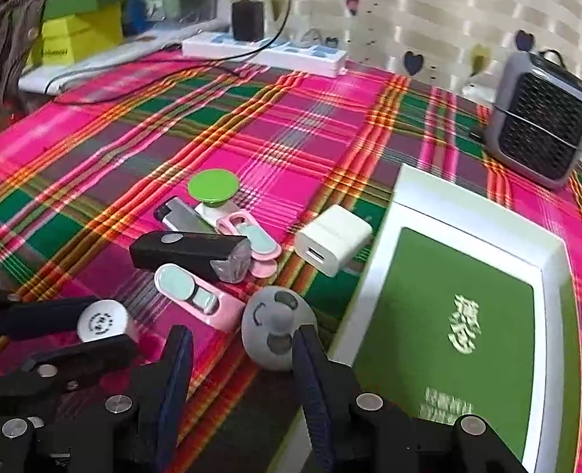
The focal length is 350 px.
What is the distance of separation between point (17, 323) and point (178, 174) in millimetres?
179

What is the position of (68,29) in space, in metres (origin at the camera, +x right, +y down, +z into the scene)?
(-0.379, -0.379, 0.457)

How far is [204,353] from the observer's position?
0.17 m

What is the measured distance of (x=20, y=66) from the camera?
1.528 feet

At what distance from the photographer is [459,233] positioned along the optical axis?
24.8 cm

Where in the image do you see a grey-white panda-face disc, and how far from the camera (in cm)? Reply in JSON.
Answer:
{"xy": [278, 328], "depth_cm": 16.3}

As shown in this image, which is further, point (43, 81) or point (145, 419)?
point (43, 81)

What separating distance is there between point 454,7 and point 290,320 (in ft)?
2.13

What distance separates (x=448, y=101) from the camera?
45.7 cm

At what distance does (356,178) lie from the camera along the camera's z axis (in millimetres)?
287

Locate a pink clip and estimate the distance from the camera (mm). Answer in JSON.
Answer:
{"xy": [197, 295], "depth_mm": 173}

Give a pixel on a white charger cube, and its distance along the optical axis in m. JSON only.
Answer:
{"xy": [332, 239], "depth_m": 0.210}

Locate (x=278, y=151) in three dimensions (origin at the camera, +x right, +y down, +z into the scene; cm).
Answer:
(-1.0, -7.4, 30.6)

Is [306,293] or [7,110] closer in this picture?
[306,293]

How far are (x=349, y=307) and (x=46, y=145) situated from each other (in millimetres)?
338

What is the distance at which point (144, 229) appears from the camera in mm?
226

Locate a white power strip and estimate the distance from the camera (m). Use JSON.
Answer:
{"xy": [268, 55], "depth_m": 0.466}

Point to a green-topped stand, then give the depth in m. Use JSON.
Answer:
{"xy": [212, 190], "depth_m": 0.217}

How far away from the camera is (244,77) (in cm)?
43.3

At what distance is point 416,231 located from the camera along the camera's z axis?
24.4 centimetres

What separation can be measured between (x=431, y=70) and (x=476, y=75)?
9.2 centimetres

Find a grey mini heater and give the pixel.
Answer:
(542,121)

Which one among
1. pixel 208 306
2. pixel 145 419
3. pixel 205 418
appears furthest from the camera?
pixel 208 306
